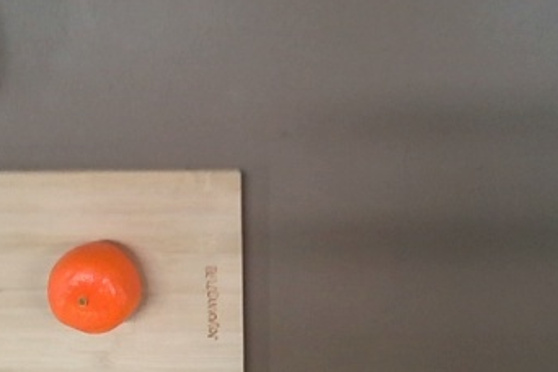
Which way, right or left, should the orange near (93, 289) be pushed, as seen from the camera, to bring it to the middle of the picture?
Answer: Right
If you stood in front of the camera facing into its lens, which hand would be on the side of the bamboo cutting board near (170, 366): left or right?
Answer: Right
